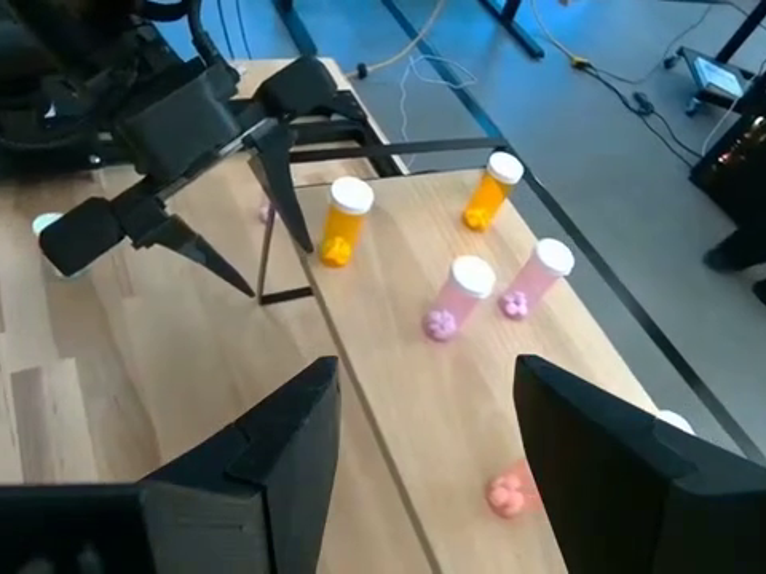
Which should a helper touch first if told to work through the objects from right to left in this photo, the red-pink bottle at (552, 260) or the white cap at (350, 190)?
the red-pink bottle

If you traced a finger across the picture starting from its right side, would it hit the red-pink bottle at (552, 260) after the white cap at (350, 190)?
no

